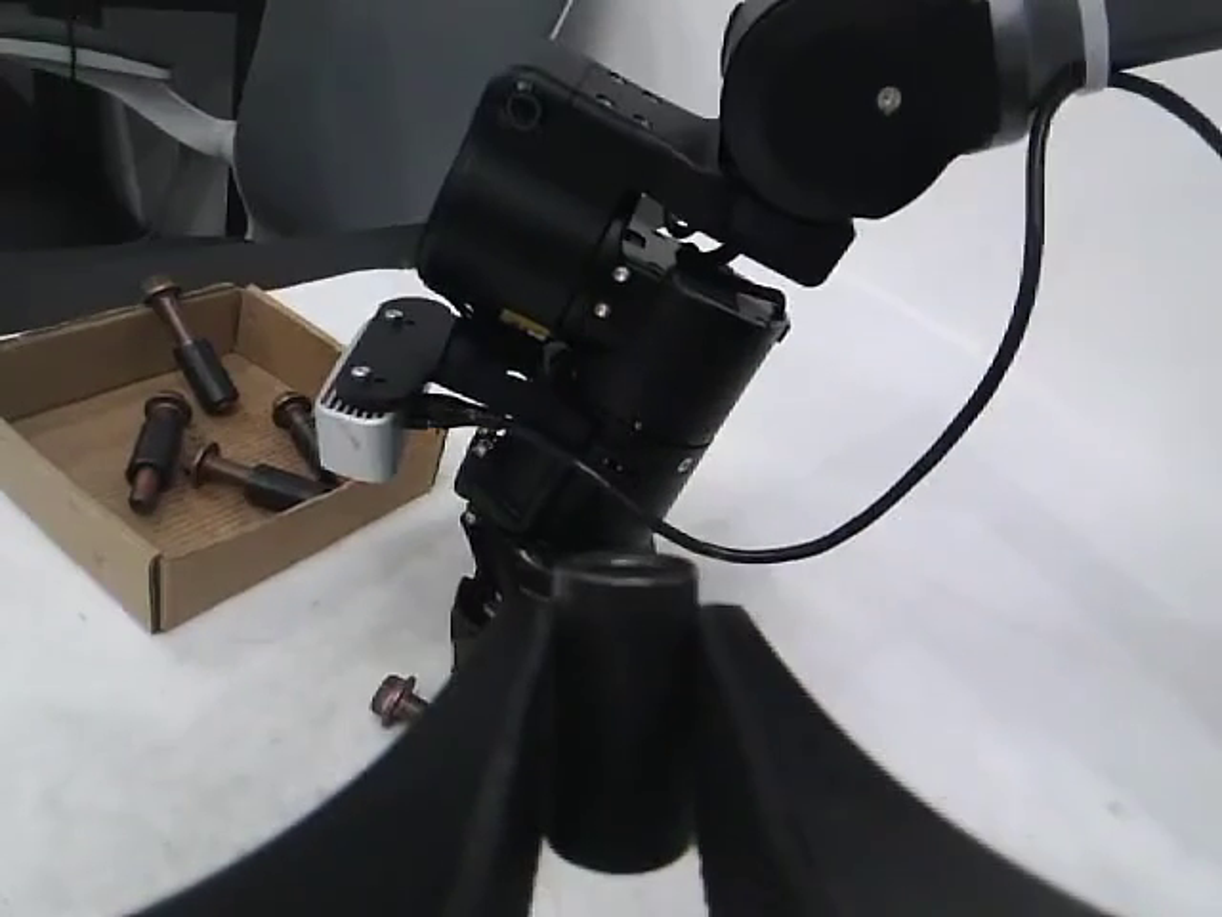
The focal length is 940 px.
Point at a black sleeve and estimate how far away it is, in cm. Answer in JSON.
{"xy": [615, 767], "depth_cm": 10.3}
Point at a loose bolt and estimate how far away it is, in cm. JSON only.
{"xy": [398, 702], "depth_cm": 34.9}
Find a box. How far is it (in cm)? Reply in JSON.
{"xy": [115, 545], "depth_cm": 35.0}
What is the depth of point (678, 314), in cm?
26.6
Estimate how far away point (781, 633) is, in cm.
44.9
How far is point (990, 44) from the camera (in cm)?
23.2
